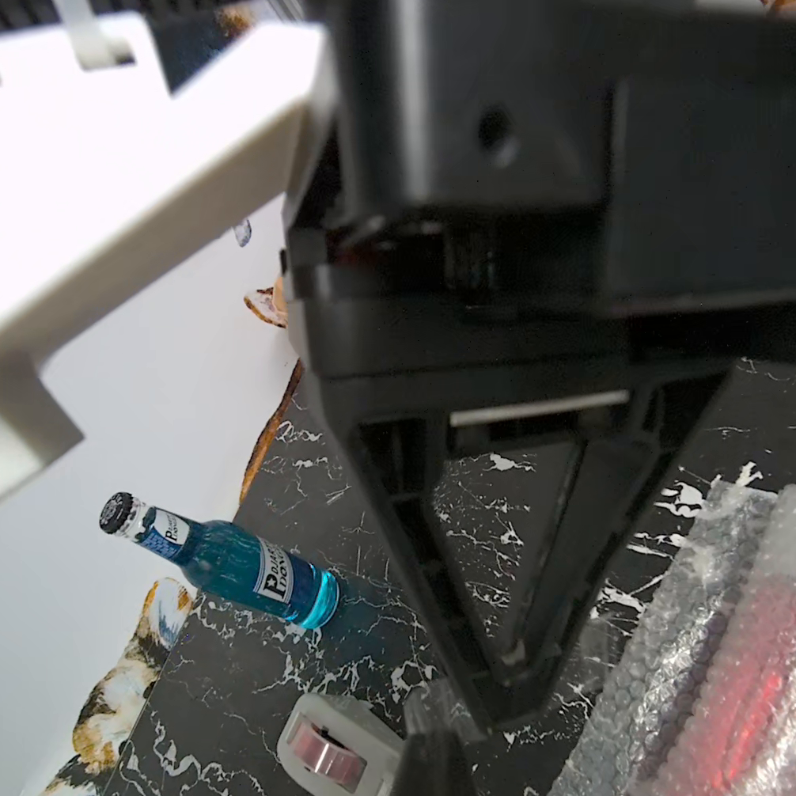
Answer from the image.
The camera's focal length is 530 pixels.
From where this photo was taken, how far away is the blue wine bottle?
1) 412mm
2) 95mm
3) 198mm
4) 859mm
1

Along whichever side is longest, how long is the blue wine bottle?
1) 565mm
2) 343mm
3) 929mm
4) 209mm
4

